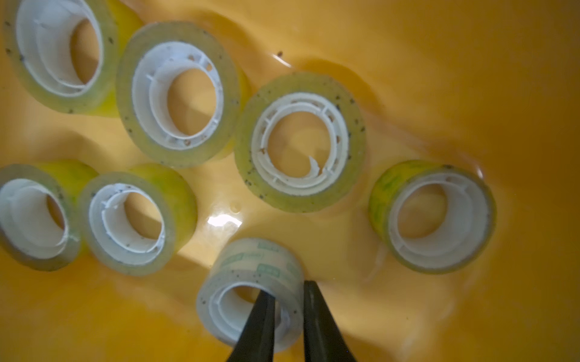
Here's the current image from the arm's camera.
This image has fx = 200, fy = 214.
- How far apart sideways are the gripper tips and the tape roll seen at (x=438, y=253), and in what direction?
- 0.060 meters right.
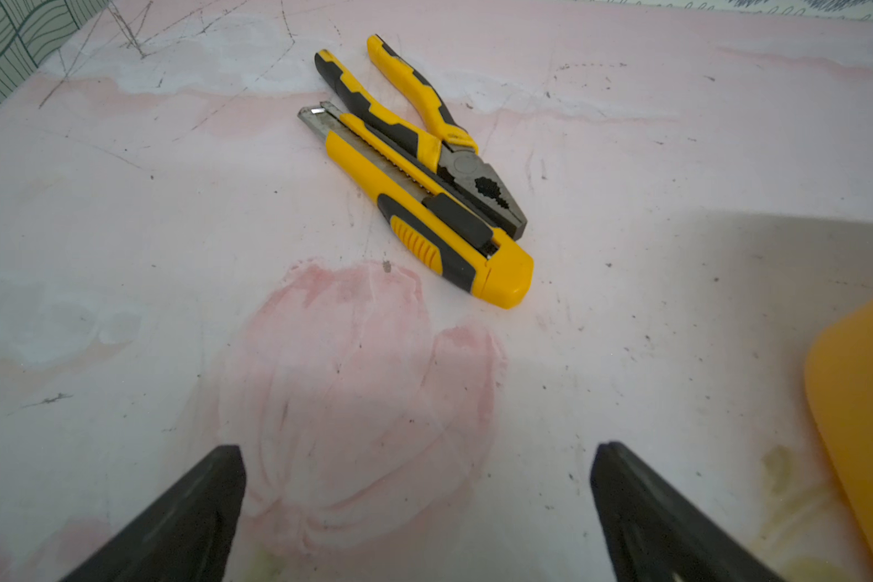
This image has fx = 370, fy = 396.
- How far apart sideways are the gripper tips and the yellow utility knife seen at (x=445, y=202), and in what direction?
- 0.012 meters right.
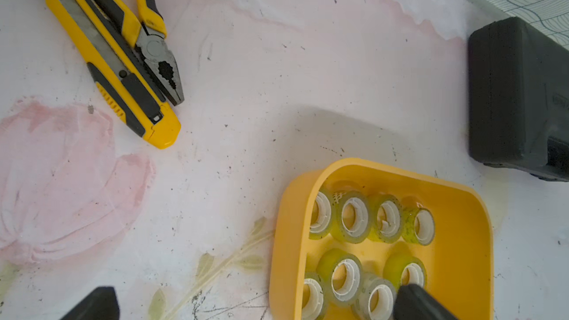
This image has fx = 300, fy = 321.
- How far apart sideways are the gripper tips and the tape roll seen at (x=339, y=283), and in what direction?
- 0.083 meters right.
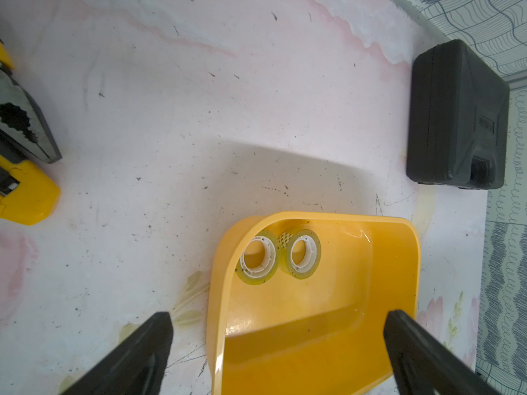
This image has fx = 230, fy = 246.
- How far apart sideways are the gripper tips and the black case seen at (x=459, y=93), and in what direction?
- 0.250 meters right.
